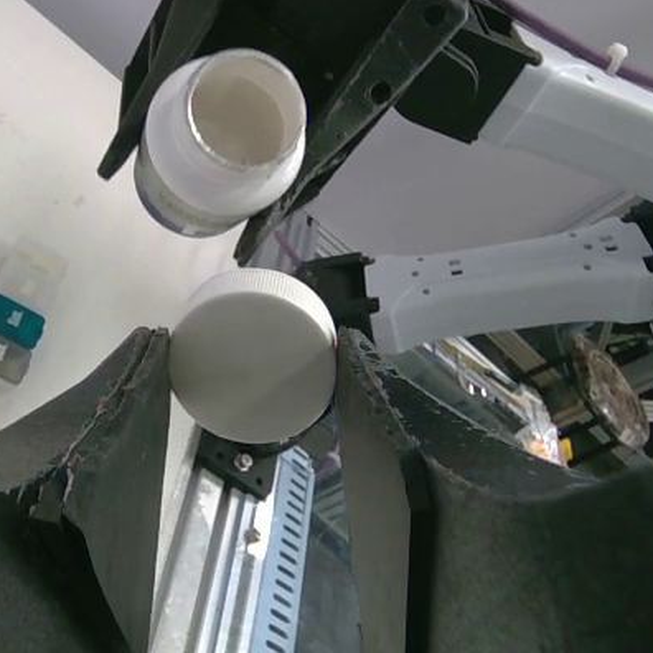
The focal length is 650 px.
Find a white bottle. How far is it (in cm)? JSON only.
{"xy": [223, 145], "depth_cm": 19.0}
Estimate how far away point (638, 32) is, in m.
0.637
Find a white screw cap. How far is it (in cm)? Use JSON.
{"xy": [251, 343], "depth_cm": 14.0}
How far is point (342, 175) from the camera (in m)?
0.779
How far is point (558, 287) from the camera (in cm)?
44.3
